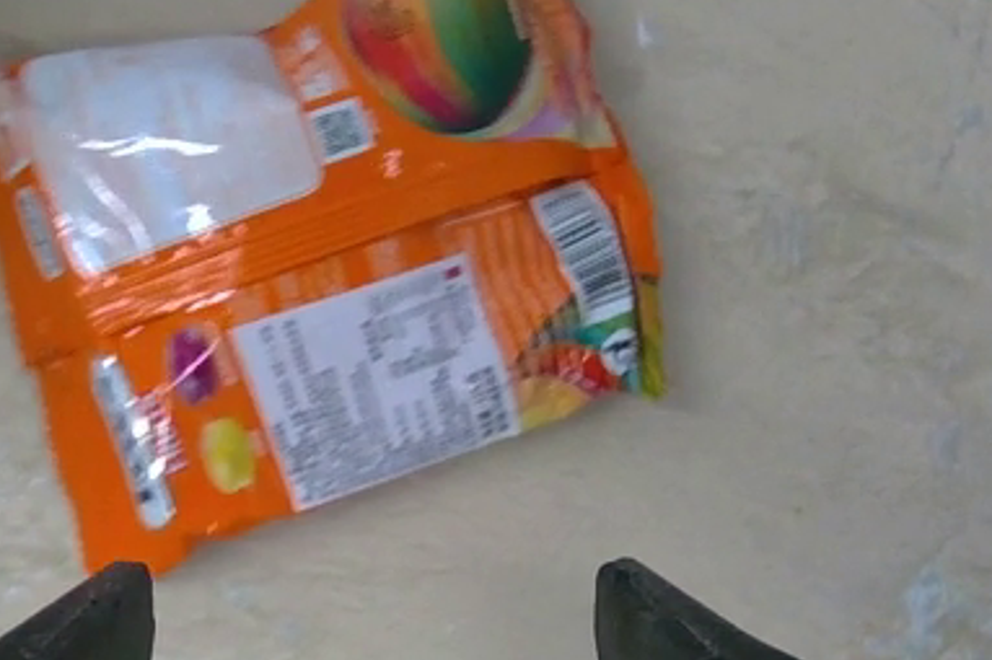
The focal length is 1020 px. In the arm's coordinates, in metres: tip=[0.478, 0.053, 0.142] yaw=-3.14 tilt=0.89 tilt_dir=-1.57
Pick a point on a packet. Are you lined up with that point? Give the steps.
Packet: pixel (325, 252)
Where the gripper would land if lowered vertically: (376, 530)
Offset right in the picture ~ -0.011 m
Offset up in the picture ~ 0.066 m
Picture right, in the arm's axes = (cos(yaw), sin(yaw)) = (cos(-3.14), sin(-3.14)) = (-1.000, -0.002)
Picture up, in the arm's axes = (-sin(yaw), cos(yaw)) = (0.002, -1.000)
Move = offset right * picture right + offset up * picture up = -0.011 * (-1.000, -0.002) + 0.066 * (0.002, -1.000) = (0.011, -0.066) m
Target = tip + move = (0.478, 0.053) + (0.011, -0.066) = (0.489, -0.013) m
Length of the move = sqrt(0.011**2 + (-0.066)**2) = 0.067 m
Lined up (within 0.02 m)? 0.067 >= 0.02, so no
